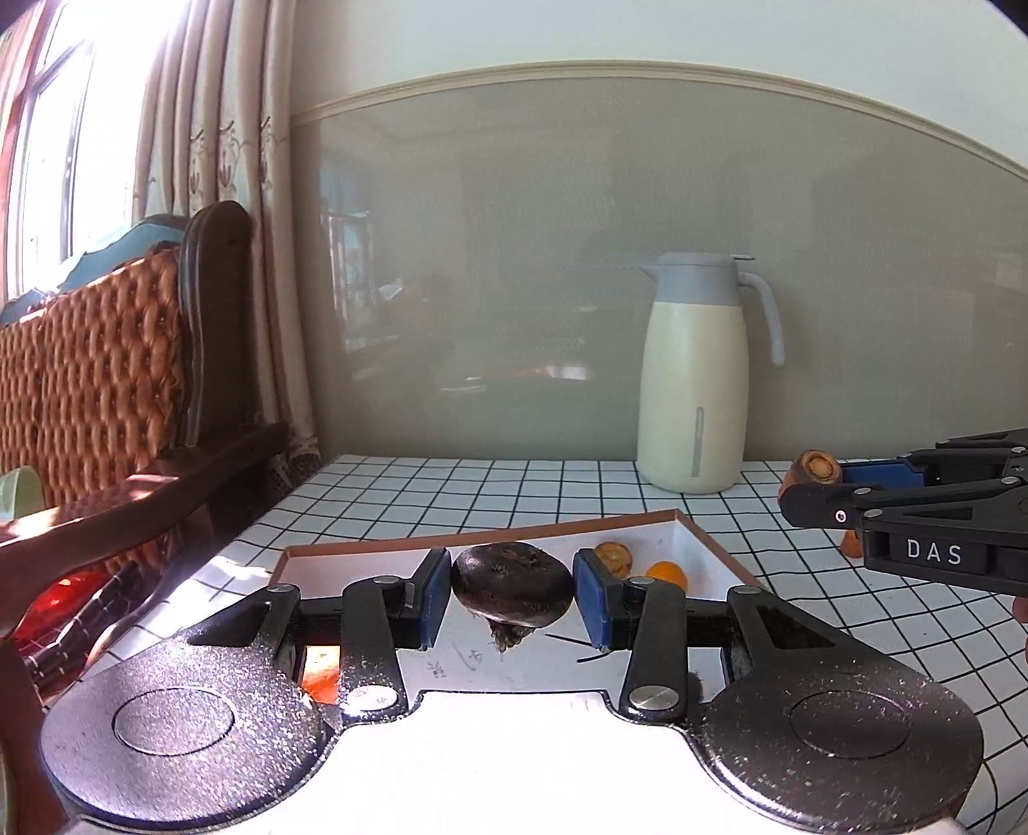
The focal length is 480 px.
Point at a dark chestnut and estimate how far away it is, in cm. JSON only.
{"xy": [512, 585], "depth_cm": 12.9}
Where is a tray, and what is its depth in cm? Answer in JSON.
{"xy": [703, 546], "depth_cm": 35.0}
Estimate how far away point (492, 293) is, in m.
0.630
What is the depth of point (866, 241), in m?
0.517
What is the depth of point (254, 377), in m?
0.643
